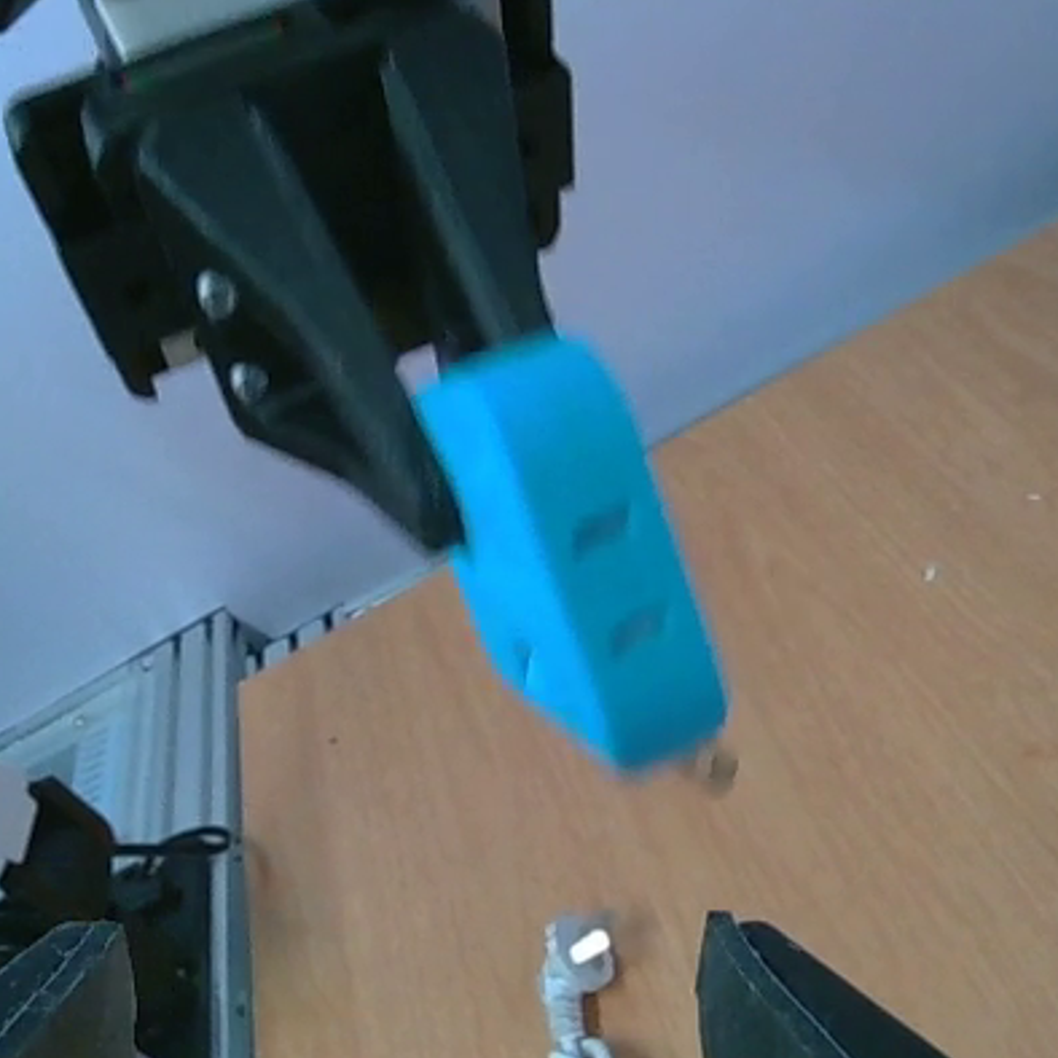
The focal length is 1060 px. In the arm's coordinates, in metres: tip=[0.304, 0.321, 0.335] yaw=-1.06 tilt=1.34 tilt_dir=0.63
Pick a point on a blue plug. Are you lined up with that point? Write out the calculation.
Blue plug: at (578, 543)
Spot straight below the gripper: below the image
Gap right in the image ~ 0.022 m
Gap up in the image ~ 0.046 m
Image right, in the arm's axes = (cos(yaw), sin(yaw)) = (cos(-1.06), sin(-1.06)) = (0.489, -0.872)
Image up, in the arm's axes = (-sin(yaw), cos(yaw)) = (0.872, 0.489)
Move = gap right * image right + gap up * image up = 0.022 * (0.489, -0.872) + 0.046 * (0.872, 0.489) = (0.051, 0.003) m
New position = tip + move = (0.304, 0.321) + (0.051, 0.003) = (0.355, 0.324) m
Distance to move = sqrt(0.051**2 + 0.003**2) = 0.051 m
Lined up (within 0.02 m)? 0.051 >= 0.02, so no
